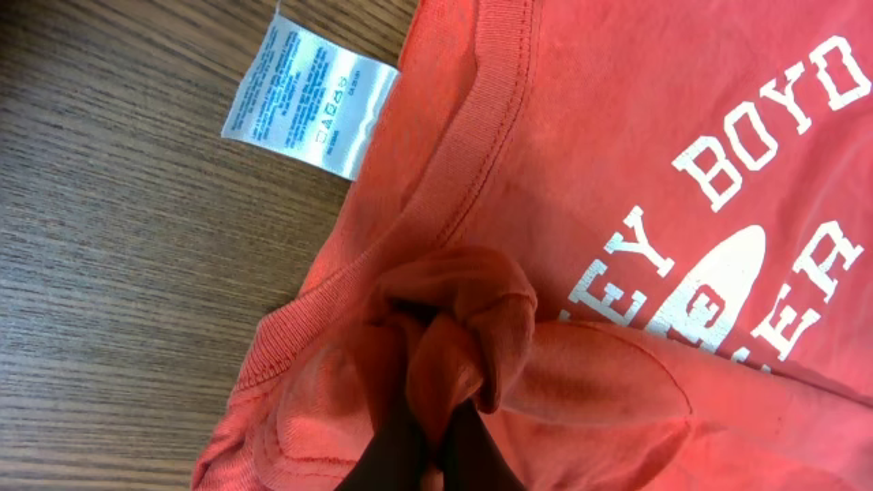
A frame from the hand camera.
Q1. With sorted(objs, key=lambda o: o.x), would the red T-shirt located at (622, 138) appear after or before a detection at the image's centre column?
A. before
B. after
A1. B.

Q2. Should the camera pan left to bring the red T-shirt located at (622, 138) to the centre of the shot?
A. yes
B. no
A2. B.

